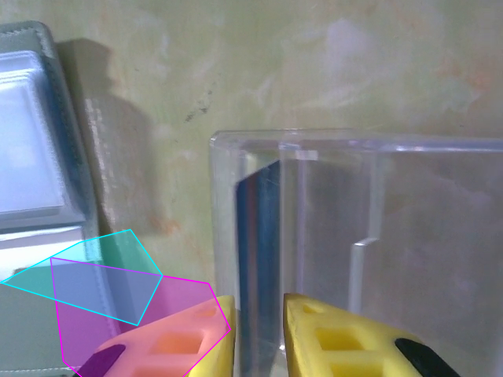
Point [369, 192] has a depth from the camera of 12.9 cm.
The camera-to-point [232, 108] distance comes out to 12.7 cm.
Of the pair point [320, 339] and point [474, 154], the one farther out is point [474, 154].
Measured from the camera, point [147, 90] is 12.7 cm away.
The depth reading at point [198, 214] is 13.7 cm.
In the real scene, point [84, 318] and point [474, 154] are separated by 18.8 cm, point to point.
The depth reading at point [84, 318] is 14.4 cm.
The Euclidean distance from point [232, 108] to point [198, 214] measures 4.9 cm.
